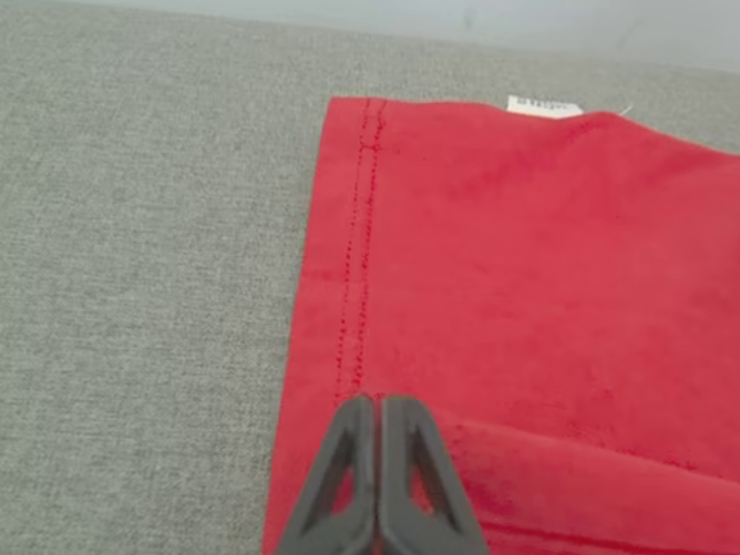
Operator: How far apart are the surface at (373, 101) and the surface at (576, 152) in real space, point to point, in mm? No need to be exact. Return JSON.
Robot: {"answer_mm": 64}
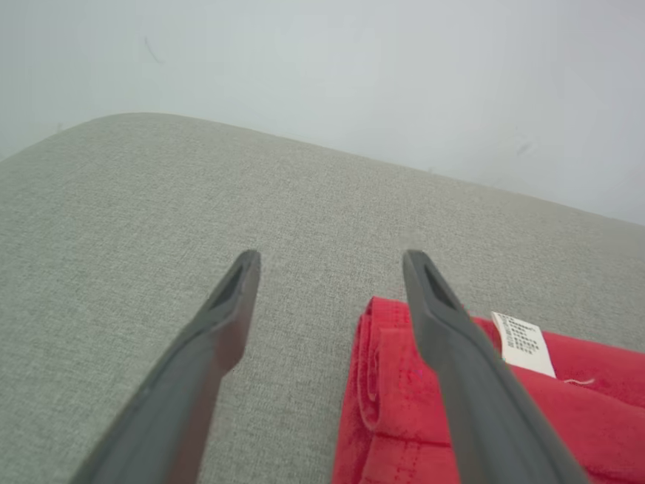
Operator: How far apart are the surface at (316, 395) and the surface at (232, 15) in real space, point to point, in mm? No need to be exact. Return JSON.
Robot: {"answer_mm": 495}
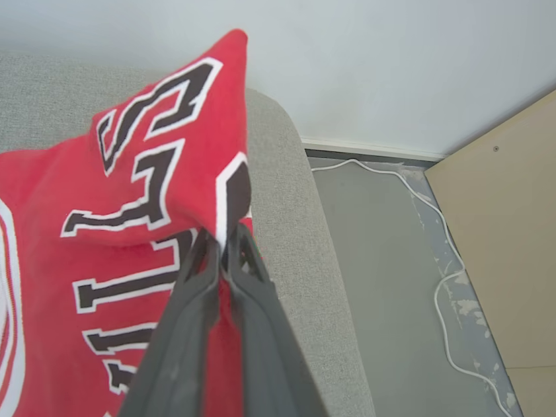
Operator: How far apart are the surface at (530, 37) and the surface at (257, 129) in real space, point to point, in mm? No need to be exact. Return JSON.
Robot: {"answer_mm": 579}
